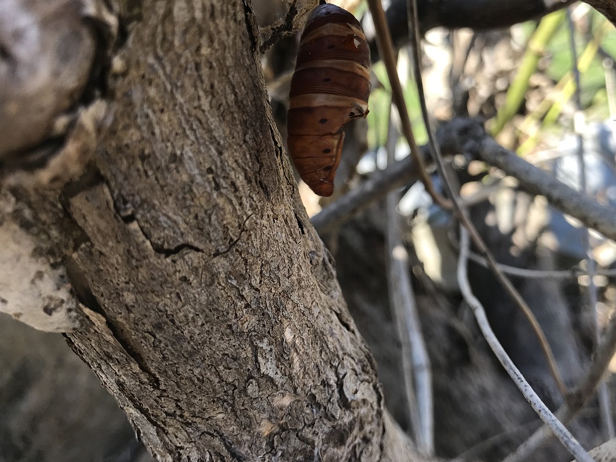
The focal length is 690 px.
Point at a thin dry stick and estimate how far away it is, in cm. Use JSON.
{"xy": [453, 189], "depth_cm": 14.0}
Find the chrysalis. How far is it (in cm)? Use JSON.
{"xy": [326, 93], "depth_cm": 9.4}
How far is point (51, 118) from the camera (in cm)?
5.9
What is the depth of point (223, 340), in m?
0.08
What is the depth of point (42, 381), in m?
0.15
